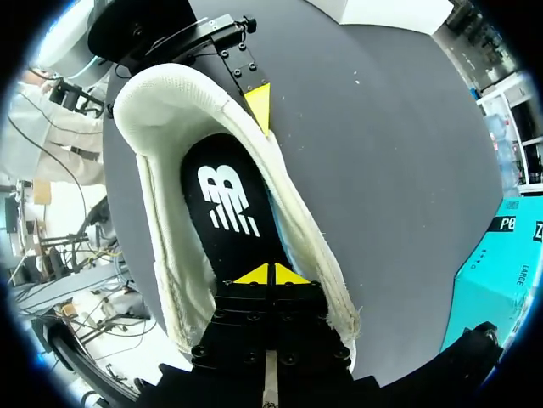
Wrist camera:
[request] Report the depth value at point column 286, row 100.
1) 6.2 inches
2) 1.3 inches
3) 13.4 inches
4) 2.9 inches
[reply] 1) 6.2 inches
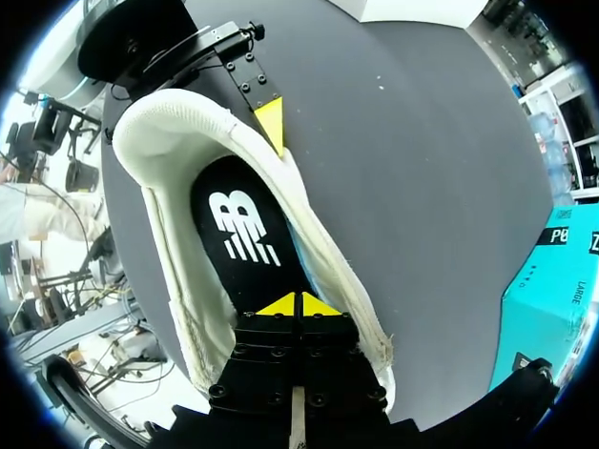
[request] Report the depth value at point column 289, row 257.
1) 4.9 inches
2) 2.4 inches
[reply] 1) 4.9 inches
